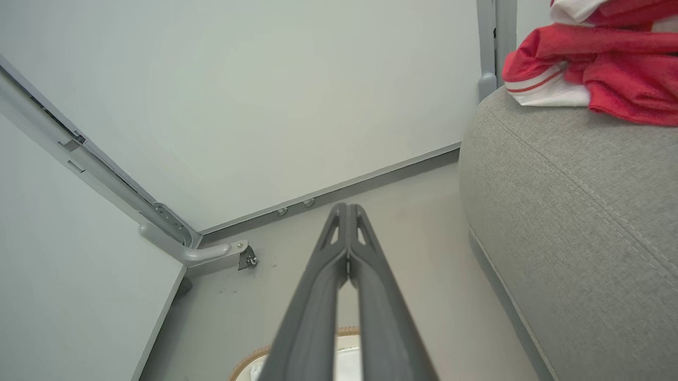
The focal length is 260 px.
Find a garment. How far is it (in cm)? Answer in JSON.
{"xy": [573, 61], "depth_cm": 24.5}
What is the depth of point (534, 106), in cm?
28.2
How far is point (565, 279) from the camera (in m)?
0.219
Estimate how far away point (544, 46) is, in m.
0.237
